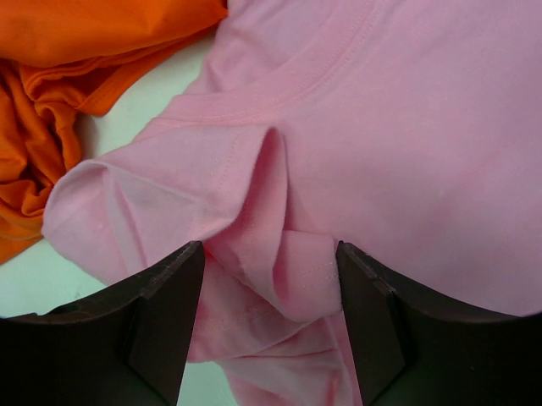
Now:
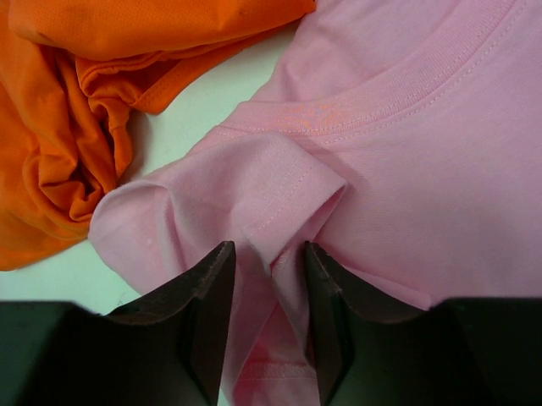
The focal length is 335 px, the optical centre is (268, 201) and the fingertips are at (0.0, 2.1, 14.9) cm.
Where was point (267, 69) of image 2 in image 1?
[194, 69]
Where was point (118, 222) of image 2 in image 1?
[70, 211]
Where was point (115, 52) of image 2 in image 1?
[57, 58]
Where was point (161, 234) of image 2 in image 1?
[112, 215]
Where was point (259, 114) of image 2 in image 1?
[190, 104]
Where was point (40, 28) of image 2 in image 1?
out of view
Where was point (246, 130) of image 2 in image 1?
[179, 119]
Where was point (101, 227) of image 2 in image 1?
[53, 218]
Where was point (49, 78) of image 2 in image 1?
out of view
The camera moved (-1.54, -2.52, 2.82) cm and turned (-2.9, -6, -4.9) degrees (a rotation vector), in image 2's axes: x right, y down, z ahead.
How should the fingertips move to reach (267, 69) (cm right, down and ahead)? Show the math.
Same point in image 1: (194, 69)
Lens distortion: small
With the camera's turn undone = (194, 69) rotated by (2.9, 6, 4.9) degrees = (241, 47)
Disparity in x = 241 - 267 = -26 px
Pixels from centre = 241 - 268 = -27 px
Depth = (focal length * move right - pixels from centre * move ahead) / disparity = (335 * (-1.54) - (-27) * 2.82) / (-26) = (-515.9 - (-76.14)) / (-26) = -439.76 / (-26) = 16.9 cm
Right of the camera = (x - centre x) * depth / focal length = (267 - 268) * 16.9 / 335 = -0.1 cm
Down from the camera = (y - centre y) * depth / focal length = (69 - 201) * 16.9 / 335 = -6.7 cm
From the fingertips = (right, down, depth) - fingertips = (-0.1, -6.7, 16.9) - (0.0, 2.1, 14.9) = (-0.1, -8.8, 2.0) cm
Between the fingers? no
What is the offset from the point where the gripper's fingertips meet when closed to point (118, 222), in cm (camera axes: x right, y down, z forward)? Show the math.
Same point in image 1: (70, 211)
Lens distortion: small
With the camera's turn undone = (70, 211) rotated by (2.9, 6, 4.9) degrees = (115, 179)
Disparity in y = 179 - 222 = -43 px
Pixels from centre = 179 - 201 = -22 px
Depth = (focal length * move down - pixels from centre * move ahead) / disparity = (335 * (-2.52) - (-22) * 2.82) / (-43) = (-844.2 - (-62.04)) / (-43) = -782.16 / (-43) = 18.2 cm
Right of the camera = (x - centre x) * depth / focal length = (118 - 268) * 18.2 / 335 = -8.1 cm
Down from the camera = (y - centre y) * depth / focal length = (222 - 201) * 18.2 / 335 = 1.1 cm
From the fingertips = (right, down, depth) - fingertips = (-8.1, 1.1, 18.2) - (0.0, 2.1, 14.9) = (-8.1, -1.0, 3.3) cm
Between the fingers? no
